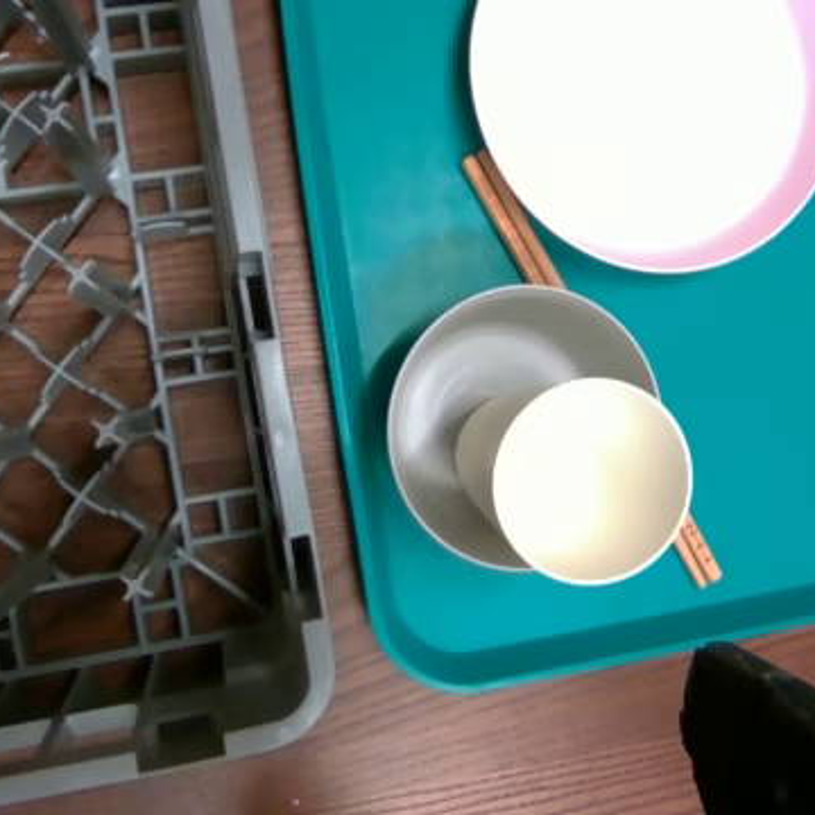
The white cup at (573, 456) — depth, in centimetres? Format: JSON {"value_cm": 26.8}
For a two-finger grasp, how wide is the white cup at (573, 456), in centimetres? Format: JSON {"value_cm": 8.0}
